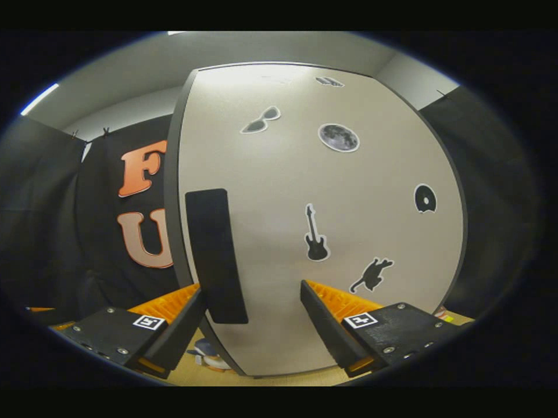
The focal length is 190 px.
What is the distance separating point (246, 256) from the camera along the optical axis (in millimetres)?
150

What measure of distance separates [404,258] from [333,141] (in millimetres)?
166

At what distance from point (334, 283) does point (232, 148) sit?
173 millimetres

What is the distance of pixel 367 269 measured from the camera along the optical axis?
0.164 m

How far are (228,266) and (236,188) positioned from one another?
2.95 inches

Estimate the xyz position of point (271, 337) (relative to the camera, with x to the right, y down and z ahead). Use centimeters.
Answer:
(-0.2, 14.5, 14.3)

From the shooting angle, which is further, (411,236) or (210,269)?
(411,236)

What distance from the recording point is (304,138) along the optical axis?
0.570 ft

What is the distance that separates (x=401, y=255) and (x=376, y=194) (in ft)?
0.278

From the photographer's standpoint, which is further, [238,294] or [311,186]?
[311,186]

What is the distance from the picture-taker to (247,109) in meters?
0.173

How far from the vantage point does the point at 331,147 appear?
0.175 metres

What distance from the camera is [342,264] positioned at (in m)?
0.161

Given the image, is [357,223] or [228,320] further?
[357,223]

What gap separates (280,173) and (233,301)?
0.417 ft

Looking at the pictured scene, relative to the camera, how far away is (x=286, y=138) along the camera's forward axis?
0.562 feet

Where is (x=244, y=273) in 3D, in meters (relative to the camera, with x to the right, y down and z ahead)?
(-0.028, 0.063, 0.147)

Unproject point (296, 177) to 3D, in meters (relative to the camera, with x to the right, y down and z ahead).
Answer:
(0.017, -0.032, 0.166)

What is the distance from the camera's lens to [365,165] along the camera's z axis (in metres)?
0.178

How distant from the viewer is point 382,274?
0.165 meters

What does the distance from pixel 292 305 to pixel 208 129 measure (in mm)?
212
